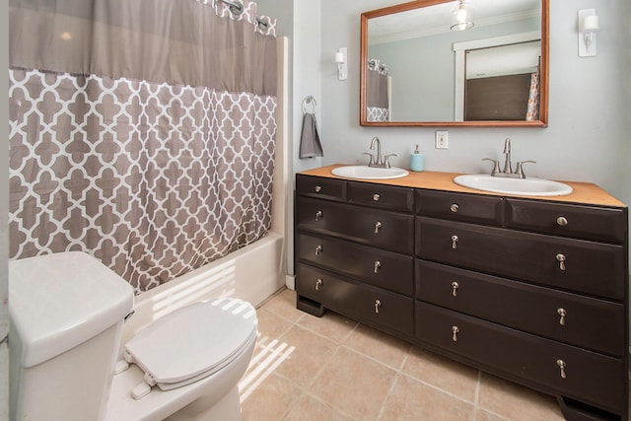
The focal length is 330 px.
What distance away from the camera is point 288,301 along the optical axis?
2.31 m

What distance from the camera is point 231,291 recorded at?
201 centimetres

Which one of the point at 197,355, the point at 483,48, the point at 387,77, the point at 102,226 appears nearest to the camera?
the point at 197,355

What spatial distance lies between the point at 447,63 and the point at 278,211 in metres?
1.44

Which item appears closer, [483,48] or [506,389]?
[506,389]

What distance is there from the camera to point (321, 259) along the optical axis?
2.02 meters

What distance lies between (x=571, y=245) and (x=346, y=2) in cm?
205

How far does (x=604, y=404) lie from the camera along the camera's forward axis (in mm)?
1280

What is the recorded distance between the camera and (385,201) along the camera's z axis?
1.70 meters

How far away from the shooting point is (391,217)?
5.53ft

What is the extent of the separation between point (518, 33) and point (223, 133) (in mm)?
1681

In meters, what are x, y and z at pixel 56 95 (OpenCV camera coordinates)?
(-0.96, -0.43, 1.21)

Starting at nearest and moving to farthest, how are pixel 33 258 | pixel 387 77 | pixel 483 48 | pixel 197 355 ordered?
pixel 33 258, pixel 197 355, pixel 483 48, pixel 387 77

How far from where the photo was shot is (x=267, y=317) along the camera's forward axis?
2107mm

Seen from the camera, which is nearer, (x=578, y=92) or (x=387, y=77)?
(x=578, y=92)

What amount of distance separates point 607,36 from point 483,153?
72 cm

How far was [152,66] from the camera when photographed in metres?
1.49

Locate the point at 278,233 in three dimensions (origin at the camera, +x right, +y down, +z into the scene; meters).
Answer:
(-0.27, 0.17, 2.40)

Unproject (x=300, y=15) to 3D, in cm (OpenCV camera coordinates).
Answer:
(-10, -132, 222)

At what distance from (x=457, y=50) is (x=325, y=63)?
94cm

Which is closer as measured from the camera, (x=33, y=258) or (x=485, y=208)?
(x=33, y=258)

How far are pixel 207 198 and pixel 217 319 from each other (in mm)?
787

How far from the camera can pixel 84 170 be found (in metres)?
1.31
